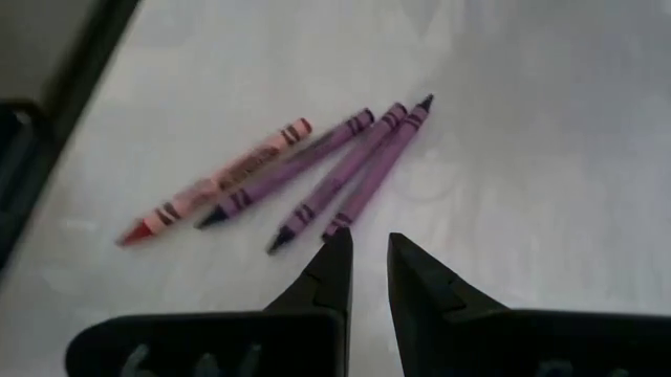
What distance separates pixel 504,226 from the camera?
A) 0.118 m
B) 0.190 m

B

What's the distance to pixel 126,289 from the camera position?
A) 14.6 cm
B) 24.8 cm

A

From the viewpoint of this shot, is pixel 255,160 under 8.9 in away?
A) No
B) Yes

B

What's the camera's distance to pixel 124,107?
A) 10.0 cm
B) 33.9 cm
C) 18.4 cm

C

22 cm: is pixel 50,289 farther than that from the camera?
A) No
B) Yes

A

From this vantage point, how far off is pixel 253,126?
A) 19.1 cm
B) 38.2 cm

A

